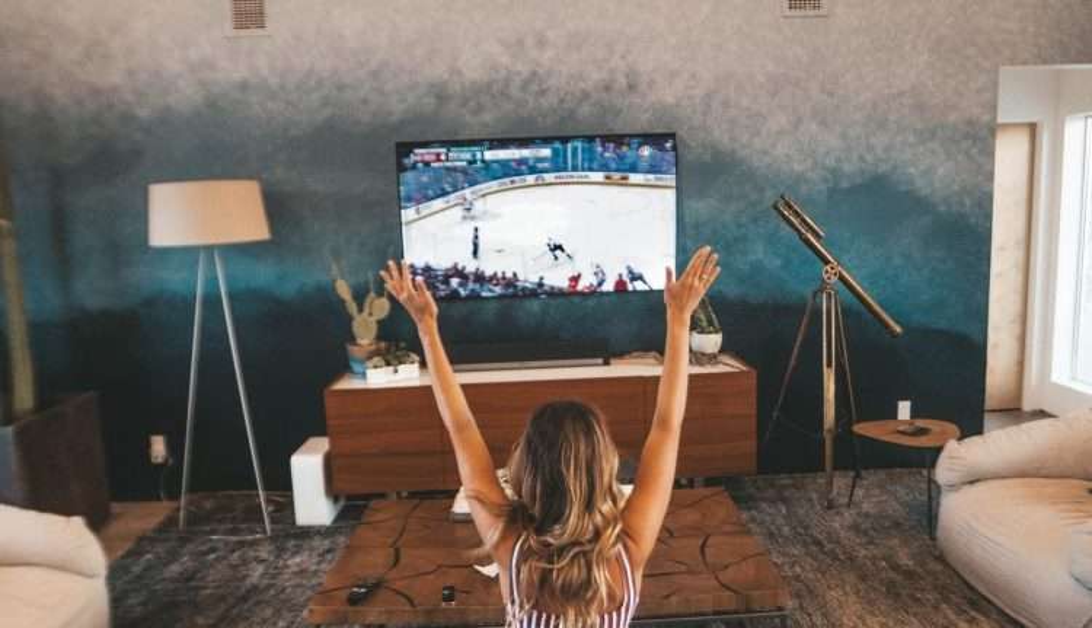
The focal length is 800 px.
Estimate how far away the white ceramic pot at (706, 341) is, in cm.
410.2
